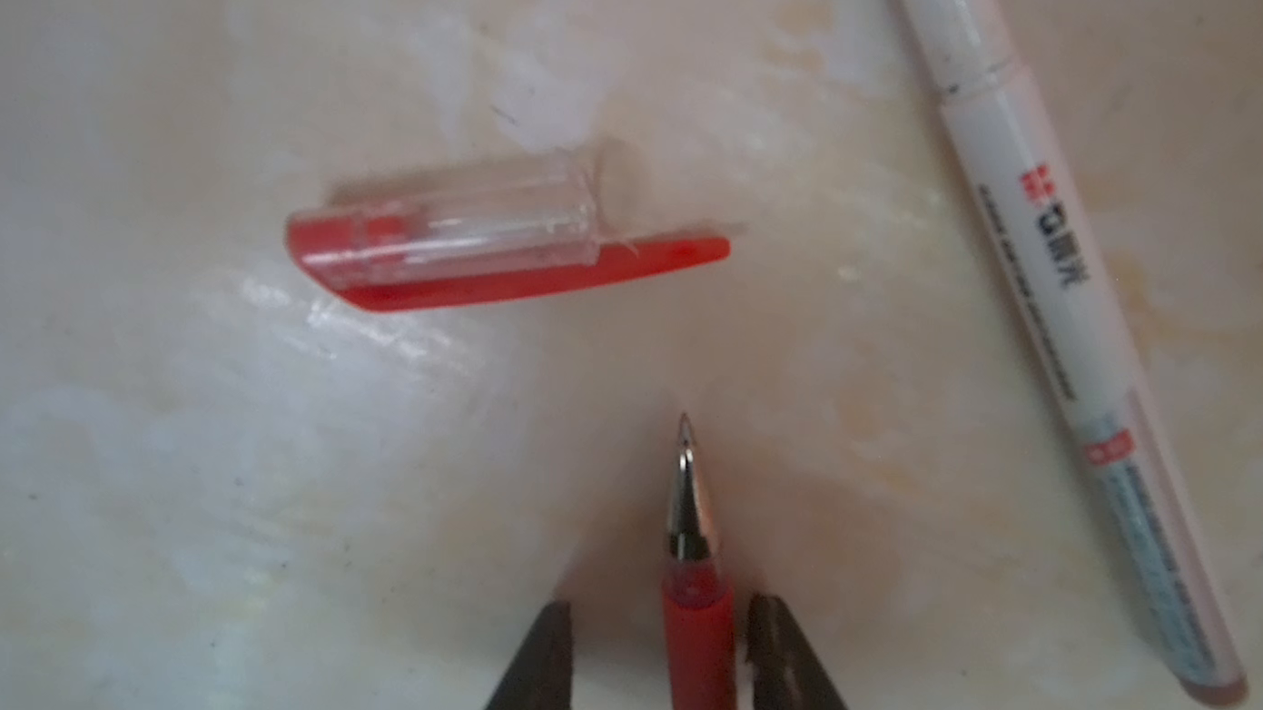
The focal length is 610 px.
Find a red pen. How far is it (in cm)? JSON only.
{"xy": [700, 660], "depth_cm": 8.8}
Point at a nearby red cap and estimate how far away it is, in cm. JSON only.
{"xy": [478, 242], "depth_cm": 7.5}
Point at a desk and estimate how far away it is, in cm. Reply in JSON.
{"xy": [64, 474], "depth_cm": 8.6}
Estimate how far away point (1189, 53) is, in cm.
7.6
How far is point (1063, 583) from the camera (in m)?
0.10
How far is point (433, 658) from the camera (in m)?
0.10
